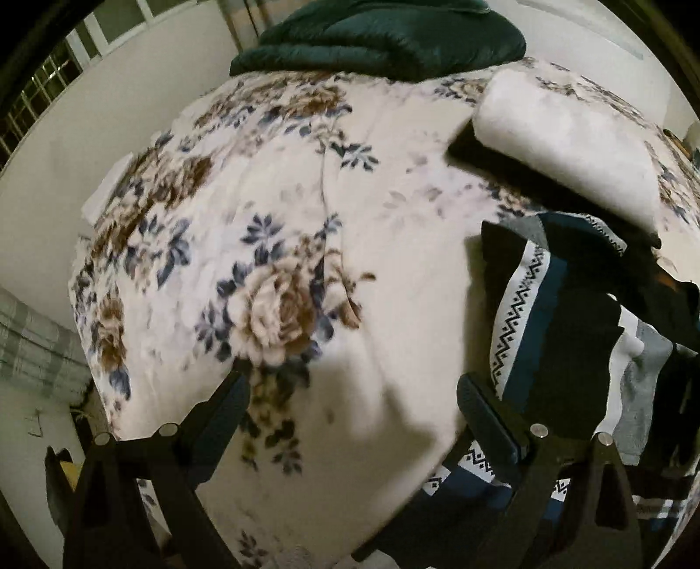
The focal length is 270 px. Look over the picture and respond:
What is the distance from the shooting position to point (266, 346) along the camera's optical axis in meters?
0.219

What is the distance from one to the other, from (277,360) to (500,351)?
0.173 metres

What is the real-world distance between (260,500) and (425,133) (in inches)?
18.32

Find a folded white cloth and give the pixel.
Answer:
(564, 135)

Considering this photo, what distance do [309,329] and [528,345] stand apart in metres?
0.173

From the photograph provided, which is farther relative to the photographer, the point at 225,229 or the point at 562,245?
the point at 225,229

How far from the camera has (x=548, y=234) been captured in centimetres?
19.7

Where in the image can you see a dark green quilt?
(380, 39)

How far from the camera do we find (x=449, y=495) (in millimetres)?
137

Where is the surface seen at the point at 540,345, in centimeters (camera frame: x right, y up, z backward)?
(14.0, -3.6, -15.9)

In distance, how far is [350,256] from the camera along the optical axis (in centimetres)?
24.6

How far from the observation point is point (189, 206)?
0.335 metres

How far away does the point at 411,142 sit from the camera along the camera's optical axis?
314 millimetres

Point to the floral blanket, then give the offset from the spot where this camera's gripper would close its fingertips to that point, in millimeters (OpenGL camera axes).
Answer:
(271, 244), offset (-83, 88, -138)

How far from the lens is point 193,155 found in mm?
419

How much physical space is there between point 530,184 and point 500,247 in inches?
5.08

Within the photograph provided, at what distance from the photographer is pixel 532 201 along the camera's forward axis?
243 millimetres

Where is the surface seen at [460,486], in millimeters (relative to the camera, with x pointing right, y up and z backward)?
(75, -131, -138)

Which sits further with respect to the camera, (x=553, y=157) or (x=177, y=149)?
(x=177, y=149)

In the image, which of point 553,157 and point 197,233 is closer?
point 553,157

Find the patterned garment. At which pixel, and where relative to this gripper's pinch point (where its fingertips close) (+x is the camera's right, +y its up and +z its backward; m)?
(530,306), offset (0.134, 0.027, -0.037)
